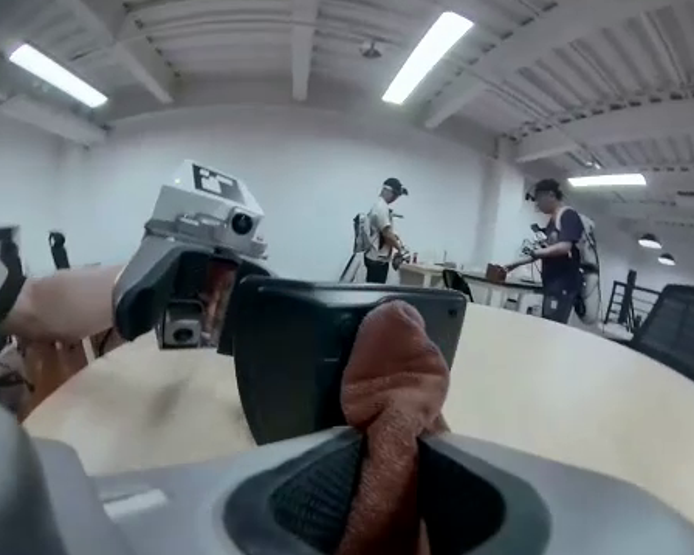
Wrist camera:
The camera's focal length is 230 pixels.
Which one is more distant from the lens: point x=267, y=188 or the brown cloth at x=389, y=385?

Point x=267, y=188

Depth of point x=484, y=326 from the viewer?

0.45 metres

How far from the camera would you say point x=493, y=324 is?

0.46 metres

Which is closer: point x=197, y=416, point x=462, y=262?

Point x=197, y=416

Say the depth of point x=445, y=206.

3.36 metres

